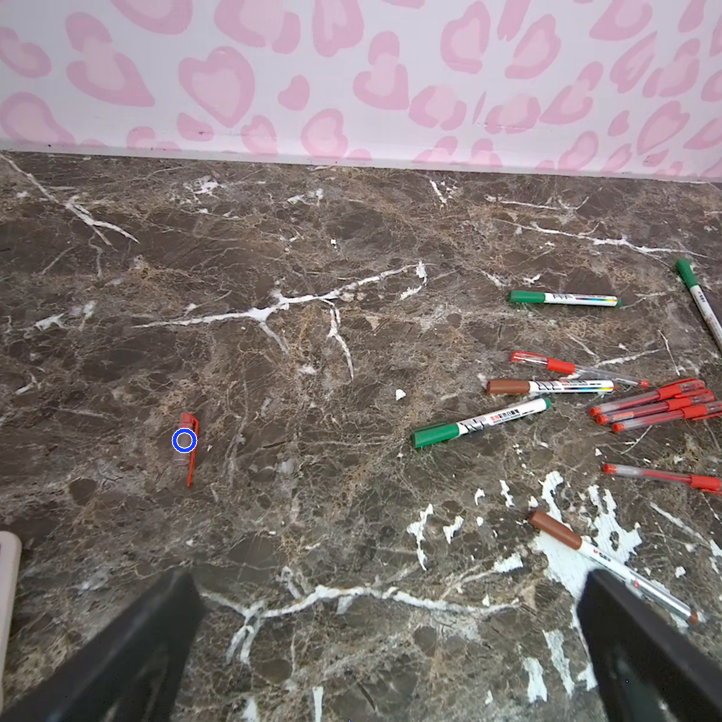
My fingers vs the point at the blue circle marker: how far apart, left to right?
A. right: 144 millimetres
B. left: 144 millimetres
B
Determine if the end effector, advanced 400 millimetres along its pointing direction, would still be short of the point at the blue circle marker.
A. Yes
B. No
B
